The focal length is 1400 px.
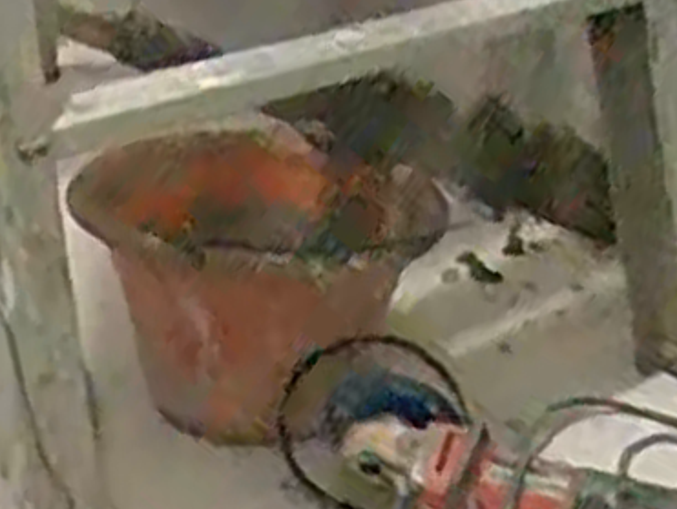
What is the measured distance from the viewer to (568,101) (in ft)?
3.74

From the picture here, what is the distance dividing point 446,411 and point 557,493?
0.10 metres

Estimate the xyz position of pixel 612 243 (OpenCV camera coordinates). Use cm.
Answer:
(23.2, -0.9, 120.4)

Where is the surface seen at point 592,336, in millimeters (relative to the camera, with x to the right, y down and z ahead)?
(196, 64, 1094)

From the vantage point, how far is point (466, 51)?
4.142 feet

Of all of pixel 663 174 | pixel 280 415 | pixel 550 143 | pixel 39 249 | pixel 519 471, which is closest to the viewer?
pixel 39 249

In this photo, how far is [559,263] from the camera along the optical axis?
1236mm

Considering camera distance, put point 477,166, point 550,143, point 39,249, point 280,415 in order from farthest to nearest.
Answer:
point 477,166, point 550,143, point 280,415, point 39,249

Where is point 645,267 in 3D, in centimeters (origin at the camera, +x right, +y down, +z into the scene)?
(25.2, 1.1, 116.6)

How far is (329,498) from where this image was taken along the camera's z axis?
0.89 metres

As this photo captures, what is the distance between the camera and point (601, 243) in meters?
1.22

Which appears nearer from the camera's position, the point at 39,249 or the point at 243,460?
the point at 39,249

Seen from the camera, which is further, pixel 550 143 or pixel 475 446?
pixel 550 143

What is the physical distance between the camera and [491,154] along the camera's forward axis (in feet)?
4.29

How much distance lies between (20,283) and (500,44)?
0.62 meters

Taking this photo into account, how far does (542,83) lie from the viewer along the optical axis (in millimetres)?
1160

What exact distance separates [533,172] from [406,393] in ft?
1.30

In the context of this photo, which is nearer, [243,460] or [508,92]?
[243,460]

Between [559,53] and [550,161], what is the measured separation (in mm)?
139

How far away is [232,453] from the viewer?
3.058ft

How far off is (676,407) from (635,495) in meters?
0.27

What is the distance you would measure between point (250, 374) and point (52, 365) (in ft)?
0.83

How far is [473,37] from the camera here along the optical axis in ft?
4.07
